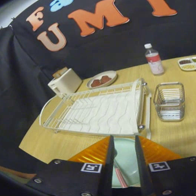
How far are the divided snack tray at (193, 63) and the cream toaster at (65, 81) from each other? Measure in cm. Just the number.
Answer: 70.8
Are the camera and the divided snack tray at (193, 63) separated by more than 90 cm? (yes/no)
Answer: no
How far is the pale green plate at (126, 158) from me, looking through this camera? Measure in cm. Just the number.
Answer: 27.0
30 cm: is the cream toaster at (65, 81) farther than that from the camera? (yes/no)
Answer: yes
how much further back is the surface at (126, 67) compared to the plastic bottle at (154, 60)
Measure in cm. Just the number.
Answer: 30.1
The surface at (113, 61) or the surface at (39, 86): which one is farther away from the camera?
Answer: surface at (39, 86)
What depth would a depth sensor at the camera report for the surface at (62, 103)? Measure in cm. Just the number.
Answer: 60.2
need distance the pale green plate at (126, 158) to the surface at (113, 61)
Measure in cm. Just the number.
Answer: 66.8
